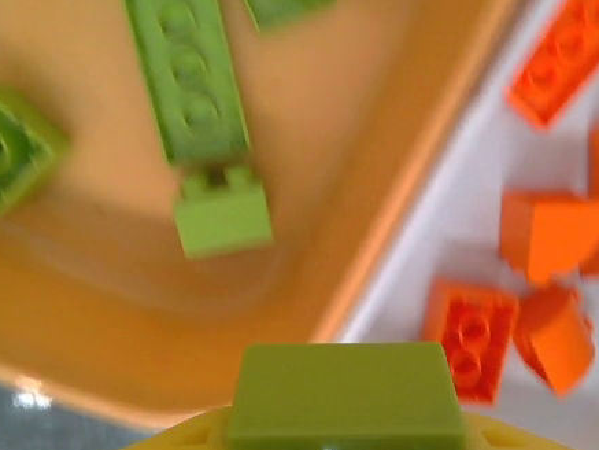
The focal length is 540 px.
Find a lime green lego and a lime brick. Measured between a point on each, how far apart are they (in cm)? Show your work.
Lime green lego: pixel (346, 432), depth ~ 7.3 cm
Lime brick: pixel (173, 10), depth ~ 18.4 cm
Gap in the image plane ~ 12.0 cm
Depth gap = 18.4 - 7.3 = 11.1 cm
Total distance = sqrt(gap in the image plane**2 + depth gap**2) = sqrt(12.0**2 + 11.1**2) = 16.3 cm
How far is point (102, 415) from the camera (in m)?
0.16
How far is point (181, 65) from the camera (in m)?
0.19
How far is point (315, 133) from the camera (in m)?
0.21
